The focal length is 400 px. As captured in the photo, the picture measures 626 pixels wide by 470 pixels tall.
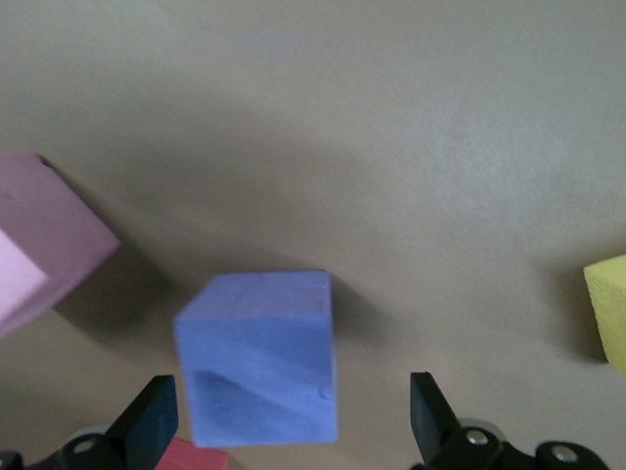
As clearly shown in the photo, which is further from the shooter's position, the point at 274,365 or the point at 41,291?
the point at 41,291

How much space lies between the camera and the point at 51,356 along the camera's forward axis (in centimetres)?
22.6

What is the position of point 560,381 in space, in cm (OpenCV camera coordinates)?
(13.2, 7.8, 20.8)

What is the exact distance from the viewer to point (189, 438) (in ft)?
0.76

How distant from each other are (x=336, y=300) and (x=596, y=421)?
0.516 ft

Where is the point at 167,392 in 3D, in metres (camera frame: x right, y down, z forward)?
(-0.051, 0.056, 0.141)

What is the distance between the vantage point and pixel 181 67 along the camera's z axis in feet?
0.62

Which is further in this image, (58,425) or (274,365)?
(58,425)

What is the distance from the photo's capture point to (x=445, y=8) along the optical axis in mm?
175

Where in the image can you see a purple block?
(257, 357)

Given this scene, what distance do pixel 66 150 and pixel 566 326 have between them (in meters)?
0.27

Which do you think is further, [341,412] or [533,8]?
[341,412]

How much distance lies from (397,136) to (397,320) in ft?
0.31

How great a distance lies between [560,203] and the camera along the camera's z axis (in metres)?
0.19

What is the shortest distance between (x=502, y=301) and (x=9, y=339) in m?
0.27

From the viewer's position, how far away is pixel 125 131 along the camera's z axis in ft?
0.65

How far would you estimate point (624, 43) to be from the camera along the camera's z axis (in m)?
0.17

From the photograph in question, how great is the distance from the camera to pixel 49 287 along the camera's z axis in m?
0.17
